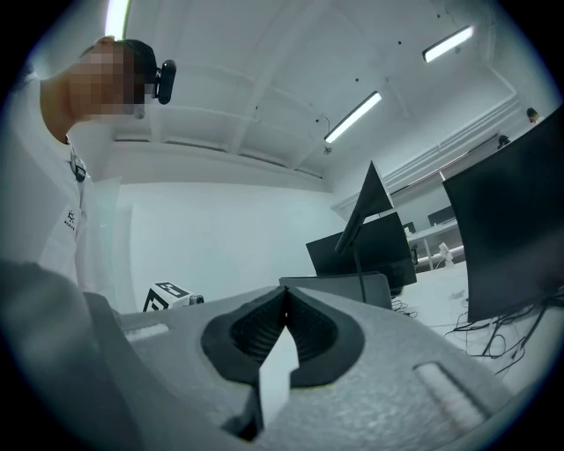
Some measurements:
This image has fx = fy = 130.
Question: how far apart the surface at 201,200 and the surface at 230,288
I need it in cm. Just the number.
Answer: 132

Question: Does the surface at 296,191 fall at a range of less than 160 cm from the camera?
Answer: Nope

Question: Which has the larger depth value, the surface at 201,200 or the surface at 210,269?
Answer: surface at 201,200

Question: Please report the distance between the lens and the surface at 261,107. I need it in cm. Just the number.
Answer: 193

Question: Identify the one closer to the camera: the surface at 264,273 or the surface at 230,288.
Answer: surface at 230,288

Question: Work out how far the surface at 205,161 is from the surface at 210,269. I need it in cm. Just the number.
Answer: 195

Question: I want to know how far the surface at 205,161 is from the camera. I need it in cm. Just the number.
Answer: 218

